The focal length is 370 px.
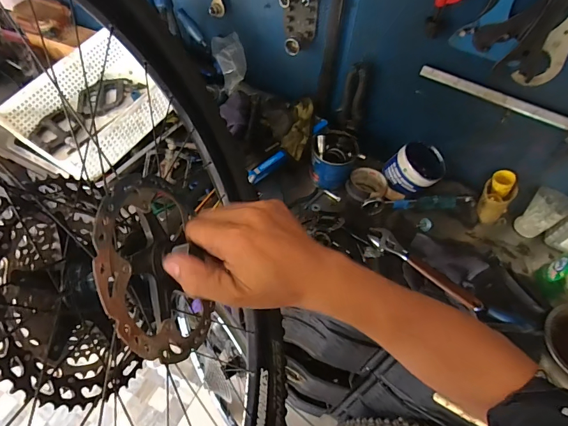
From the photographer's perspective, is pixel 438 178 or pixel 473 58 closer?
pixel 473 58

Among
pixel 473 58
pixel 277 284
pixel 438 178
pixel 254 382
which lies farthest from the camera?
pixel 438 178

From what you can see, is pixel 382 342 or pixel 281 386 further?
pixel 281 386

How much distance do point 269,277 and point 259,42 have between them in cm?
68.1

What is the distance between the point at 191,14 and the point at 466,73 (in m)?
0.585

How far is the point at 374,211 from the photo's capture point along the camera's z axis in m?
0.790

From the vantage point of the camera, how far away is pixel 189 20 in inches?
29.90

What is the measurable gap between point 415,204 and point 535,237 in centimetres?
26.5

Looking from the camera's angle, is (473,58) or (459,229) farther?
(459,229)

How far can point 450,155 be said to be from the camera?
2.537 ft

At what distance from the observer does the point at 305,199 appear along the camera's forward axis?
844mm

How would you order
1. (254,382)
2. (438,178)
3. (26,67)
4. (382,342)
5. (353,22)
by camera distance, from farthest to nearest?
1. (26,67)
2. (438,178)
3. (353,22)
4. (254,382)
5. (382,342)

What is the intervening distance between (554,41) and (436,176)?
311mm

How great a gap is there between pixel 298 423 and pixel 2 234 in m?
1.264

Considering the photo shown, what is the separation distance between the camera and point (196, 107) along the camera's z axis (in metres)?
0.550

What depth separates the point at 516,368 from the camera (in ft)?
1.037

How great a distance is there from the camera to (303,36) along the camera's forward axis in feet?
2.427

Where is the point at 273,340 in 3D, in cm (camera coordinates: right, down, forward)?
(-1.7, 20.2, 57.9)

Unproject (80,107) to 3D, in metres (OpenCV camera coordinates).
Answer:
(-0.432, -0.224, 0.775)

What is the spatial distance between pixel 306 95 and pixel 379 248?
0.383 meters

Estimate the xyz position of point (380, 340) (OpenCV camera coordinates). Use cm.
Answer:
(8.7, 11.7, 33.3)

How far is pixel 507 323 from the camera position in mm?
656

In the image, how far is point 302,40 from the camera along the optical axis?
0.752 metres
